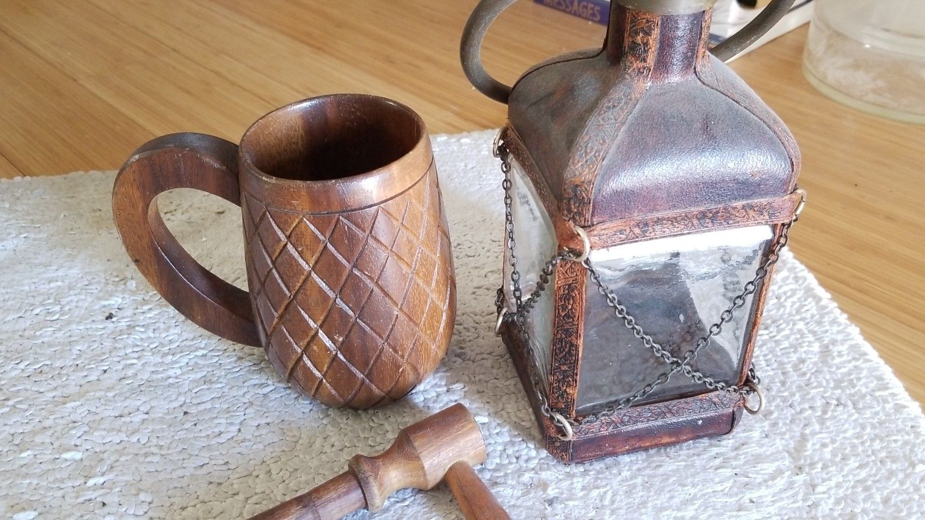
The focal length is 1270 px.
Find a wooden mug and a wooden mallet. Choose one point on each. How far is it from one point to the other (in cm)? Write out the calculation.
Wooden mug: pixel (310, 243), depth ≈ 54.0 cm
Wooden mallet: pixel (405, 469), depth ≈ 54.7 cm
Offset in the image plane ≈ 10.5 cm
Depth offset = 54.7 - 54.0 = 0.7 cm
Total distance = √(offset in the image plane² + depth offset²) = √(10.5² + 0.7²) = 10.5 cm
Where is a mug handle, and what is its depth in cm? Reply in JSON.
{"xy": [159, 240], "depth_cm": 58.1}
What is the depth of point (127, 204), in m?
0.567
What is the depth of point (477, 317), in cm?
67.3
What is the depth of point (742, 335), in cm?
57.9
